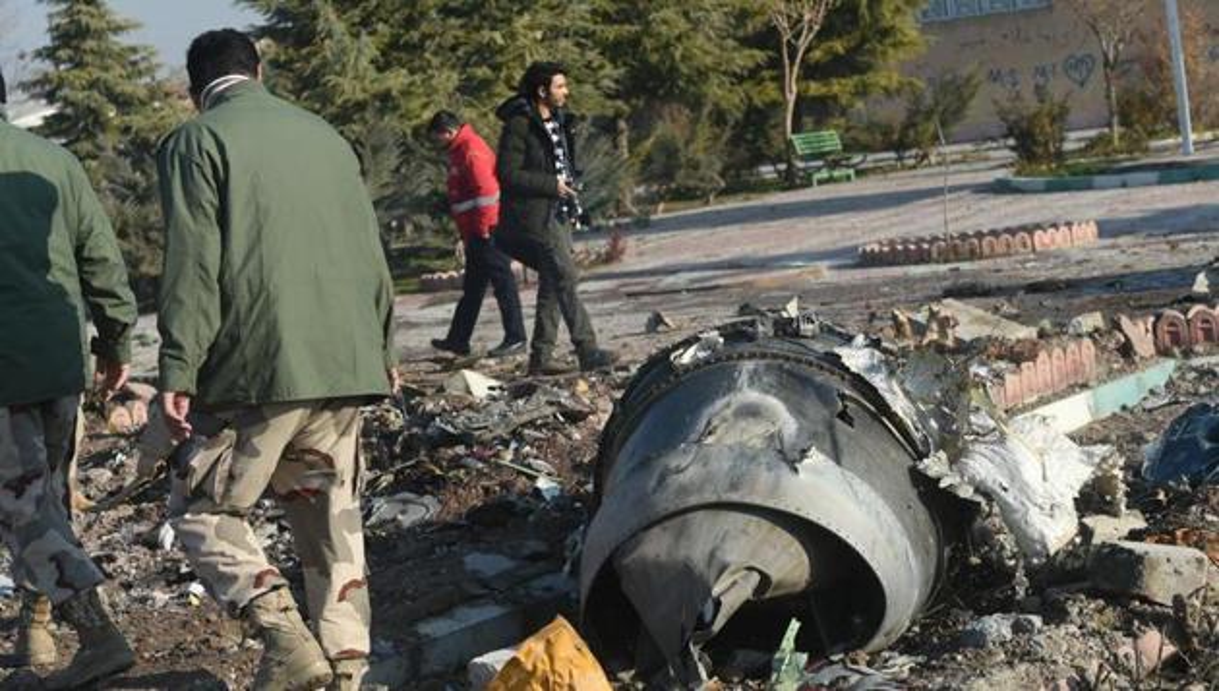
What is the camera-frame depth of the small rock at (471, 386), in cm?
978.1
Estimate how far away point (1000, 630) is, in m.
5.13
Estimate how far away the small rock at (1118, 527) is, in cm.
585.5
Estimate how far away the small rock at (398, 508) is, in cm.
729.7
